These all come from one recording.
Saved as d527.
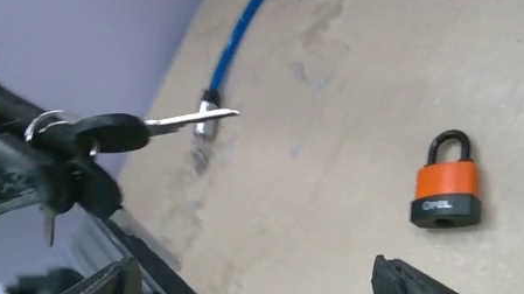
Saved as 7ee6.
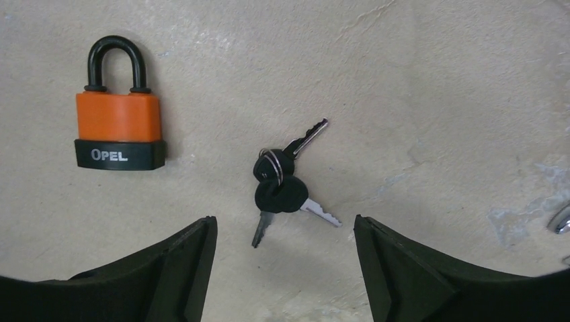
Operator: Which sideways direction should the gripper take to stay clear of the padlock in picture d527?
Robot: left
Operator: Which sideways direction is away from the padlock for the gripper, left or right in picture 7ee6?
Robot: right
